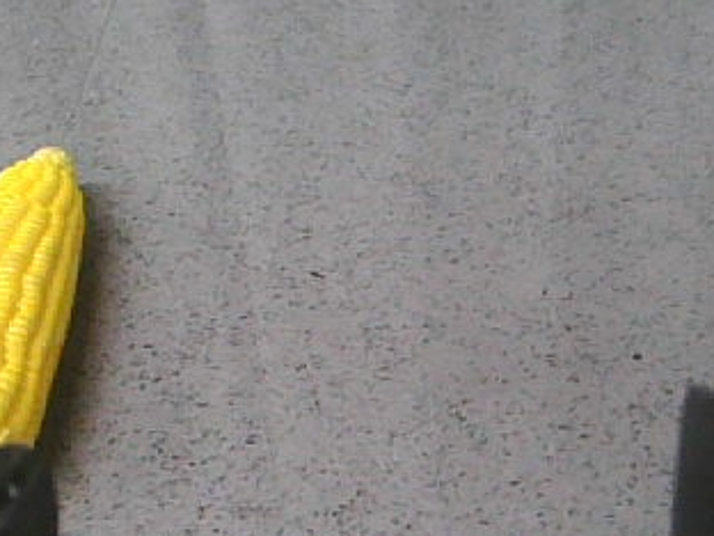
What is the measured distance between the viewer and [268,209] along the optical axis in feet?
1.58

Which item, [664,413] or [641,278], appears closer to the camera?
[664,413]

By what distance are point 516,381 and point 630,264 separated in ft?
0.26

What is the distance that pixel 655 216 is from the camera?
461mm

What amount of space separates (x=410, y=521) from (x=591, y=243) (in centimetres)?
15.3

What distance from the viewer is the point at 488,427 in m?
0.38

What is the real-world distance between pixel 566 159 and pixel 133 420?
0.738 feet

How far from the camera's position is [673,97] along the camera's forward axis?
20.95 inches

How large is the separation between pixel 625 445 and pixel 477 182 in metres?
0.16

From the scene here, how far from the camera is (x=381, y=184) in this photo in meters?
0.49

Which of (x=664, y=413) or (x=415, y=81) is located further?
(x=415, y=81)

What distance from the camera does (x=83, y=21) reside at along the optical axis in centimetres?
63.5

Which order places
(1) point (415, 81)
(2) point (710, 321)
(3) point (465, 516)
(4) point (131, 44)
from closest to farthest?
1. (3) point (465, 516)
2. (2) point (710, 321)
3. (1) point (415, 81)
4. (4) point (131, 44)

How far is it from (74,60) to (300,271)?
228mm

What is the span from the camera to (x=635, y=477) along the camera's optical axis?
1.172ft

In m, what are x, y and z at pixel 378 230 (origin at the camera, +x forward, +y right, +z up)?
(0.466, 0.009, 0.016)

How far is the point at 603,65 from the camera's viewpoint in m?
0.56

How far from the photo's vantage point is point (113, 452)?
378 mm

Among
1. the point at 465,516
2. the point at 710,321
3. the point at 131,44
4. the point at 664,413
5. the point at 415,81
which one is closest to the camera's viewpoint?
the point at 465,516

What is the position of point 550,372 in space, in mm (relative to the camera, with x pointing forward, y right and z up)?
(395, 67, -36)

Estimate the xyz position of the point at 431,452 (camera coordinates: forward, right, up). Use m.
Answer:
(0.370, 0.024, -0.060)

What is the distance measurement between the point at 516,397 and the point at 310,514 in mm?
83
